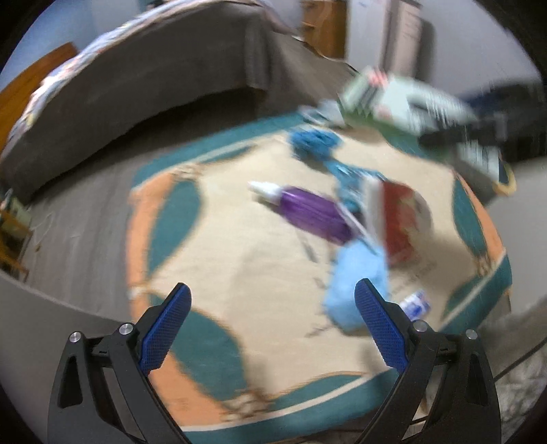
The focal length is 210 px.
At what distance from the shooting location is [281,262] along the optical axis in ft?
0.695

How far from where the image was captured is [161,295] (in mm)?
196

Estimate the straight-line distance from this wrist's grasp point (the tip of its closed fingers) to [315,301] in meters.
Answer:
0.080

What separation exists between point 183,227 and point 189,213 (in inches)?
0.79

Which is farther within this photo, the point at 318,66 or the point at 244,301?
the point at 318,66

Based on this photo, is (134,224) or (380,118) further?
(134,224)

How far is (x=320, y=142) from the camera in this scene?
24.5 cm

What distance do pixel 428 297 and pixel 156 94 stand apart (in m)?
0.878

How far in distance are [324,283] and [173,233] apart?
182 millimetres

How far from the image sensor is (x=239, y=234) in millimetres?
230

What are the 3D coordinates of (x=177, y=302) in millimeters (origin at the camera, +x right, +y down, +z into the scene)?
(-48, 39, 92)

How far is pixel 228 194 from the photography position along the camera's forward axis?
0.847ft

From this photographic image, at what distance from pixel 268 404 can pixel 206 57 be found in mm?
799

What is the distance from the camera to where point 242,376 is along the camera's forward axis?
0.155 metres

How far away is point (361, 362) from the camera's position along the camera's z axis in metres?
0.152

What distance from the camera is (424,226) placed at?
181mm

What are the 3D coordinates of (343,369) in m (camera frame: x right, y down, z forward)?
(0.063, 0.130, 0.151)

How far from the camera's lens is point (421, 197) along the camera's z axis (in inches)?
7.49

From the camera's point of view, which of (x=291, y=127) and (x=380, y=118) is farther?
(x=291, y=127)

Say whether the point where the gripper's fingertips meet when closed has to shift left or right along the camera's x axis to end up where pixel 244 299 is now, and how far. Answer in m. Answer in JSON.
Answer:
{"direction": "left", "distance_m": 0.028}

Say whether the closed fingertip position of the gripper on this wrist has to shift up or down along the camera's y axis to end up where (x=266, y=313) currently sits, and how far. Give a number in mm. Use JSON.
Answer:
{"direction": "down", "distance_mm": 48}

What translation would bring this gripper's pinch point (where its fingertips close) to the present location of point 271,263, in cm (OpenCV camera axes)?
(-0.2, 0.3, 8.1)

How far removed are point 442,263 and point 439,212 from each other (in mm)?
73

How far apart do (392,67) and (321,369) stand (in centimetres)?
118.0

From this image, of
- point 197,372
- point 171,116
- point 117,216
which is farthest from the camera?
point 171,116

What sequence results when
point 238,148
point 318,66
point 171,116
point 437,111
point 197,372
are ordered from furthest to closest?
point 318,66, point 171,116, point 238,148, point 197,372, point 437,111

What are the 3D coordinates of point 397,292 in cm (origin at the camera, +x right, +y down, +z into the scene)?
(12.6, 6.9, 18.3)
